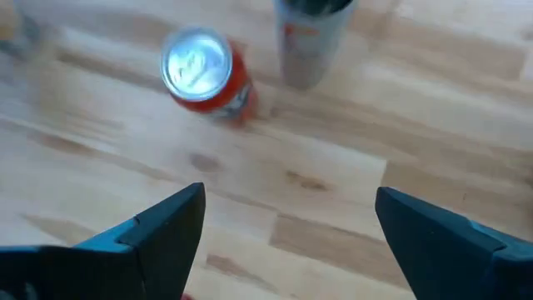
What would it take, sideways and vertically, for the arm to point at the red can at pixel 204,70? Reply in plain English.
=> Correction is 0.060 m left and 0.041 m up.
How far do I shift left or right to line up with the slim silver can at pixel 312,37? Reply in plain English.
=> About 0.018 m right.
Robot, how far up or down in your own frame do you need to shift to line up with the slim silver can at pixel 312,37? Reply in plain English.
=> Target offset 0.063 m up.
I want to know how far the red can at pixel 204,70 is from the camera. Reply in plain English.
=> It's roughly 0.198 m from the lens.
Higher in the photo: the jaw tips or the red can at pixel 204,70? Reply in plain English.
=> In the photo, the red can at pixel 204,70 appears higher than the jaw tips.
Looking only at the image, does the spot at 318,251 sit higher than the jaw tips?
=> No.
